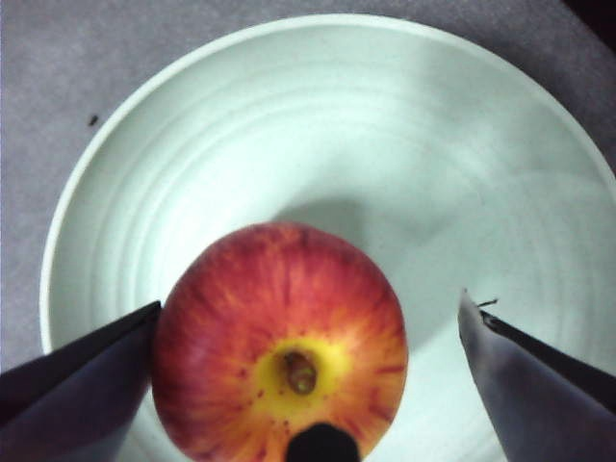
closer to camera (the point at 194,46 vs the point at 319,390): the point at 319,390
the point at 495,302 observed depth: 16cm
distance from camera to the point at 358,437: 10cm
